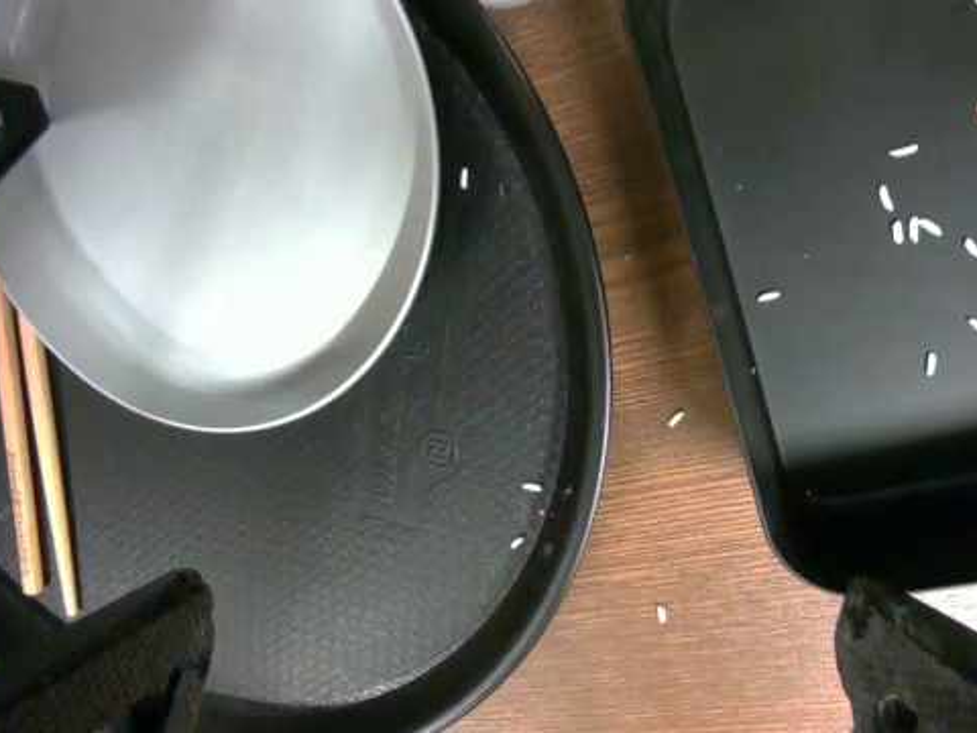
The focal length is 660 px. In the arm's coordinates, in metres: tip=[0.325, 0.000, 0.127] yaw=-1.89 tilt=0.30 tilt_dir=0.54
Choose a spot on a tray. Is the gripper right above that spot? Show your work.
Tray: pixel (796, 84)
Spot straight below the gripper: (610, 394)
Gap right in the picture ≈ 0.048 m
Gap up in the picture ≈ 0.091 m
Picture right, in the arm's axes = (cos(yaw), sin(yaw)) = (cos(-1.89), sin(-1.89)) = (-0.314, -0.949)
Picture up, in the arm's axes = (-sin(yaw), cos(yaw)) = (0.949, -0.314)
Move = gap right × picture right + gap up × picture up = 0.048 × (-0.314, -0.949) + 0.091 × (0.949, -0.314) = (0.071, -0.074) m
Target = tip + move = (0.325, 0.000) + (0.071, -0.074) = (0.396, -0.074) m
Distance to move = √(0.071² + (-0.074)²) = 0.103 m
Lined up (within 0.02 m)? 0.103 ≥ 0.02, so no
